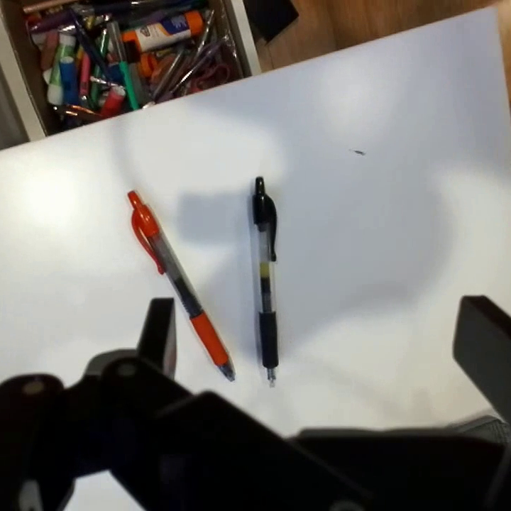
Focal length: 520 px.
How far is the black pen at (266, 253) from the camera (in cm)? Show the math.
Real size ≈ 13.9 cm
Edge pixels: (262, 177), (273, 384)
Apparent size = √((273 - 262)² + (384 - 177)²) = 207 px
Distance = focal length × real size / apparent size = 520 × 13.9 / 207 = 34.9 cm
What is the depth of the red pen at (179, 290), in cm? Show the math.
Real size ≈ 13.6 cm
Edge pixels: (127, 194), (227, 378)
Apparent size = √((227 - 127)² + (378 - 194)²) = 209 px
Distance = focal length × real size / apparent size = 520 × 13.6 / 209 = 33.8 cm
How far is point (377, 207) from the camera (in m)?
0.342
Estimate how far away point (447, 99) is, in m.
0.333
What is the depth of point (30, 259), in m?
0.320
